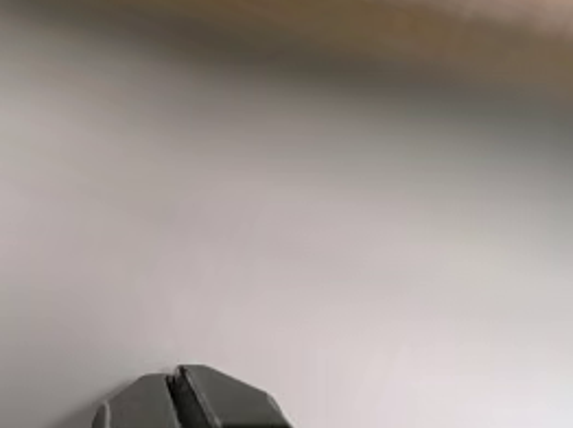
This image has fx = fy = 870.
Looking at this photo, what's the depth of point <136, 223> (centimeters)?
11.0cm

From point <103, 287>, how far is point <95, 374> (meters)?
0.012m

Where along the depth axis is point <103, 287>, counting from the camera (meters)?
0.106m

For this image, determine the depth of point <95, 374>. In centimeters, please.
10.0cm

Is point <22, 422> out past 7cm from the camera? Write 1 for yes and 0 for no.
1

